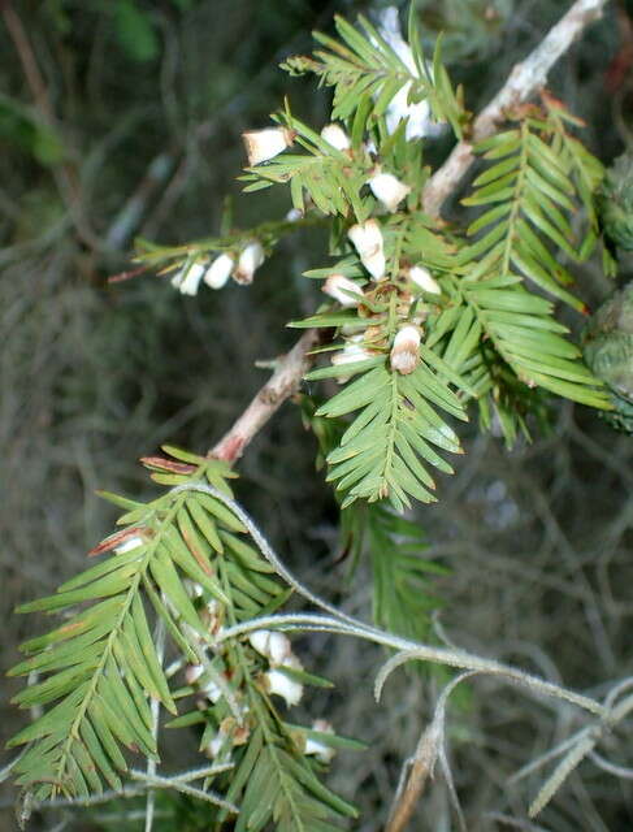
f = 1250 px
Distance from the brown twig seen at (267,399) to the cluster of white galls seen at (268,680)?
approx. 0.048 m
How far does the camera sit from the pale fuzzy stem seen at (371,631)?
approx. 0.213 m
Taking 0.1 m as the threshold, is point (589,390) beyond it from the camera?
yes
What's the camera's distance to the brown twig seen at (267,399)?
approx. 0.214 m
How much distance separates the camera from point (367,445)?
approx. 0.187 m
The cluster of white galls seen at (268,680) is how far from the camera?
approx. 0.215 m
How far is point (81,701) from me, looking through this camera?
approx. 0.195 m
Looking at this photo, what's the depth of point (142,533)?
approx. 0.202 m
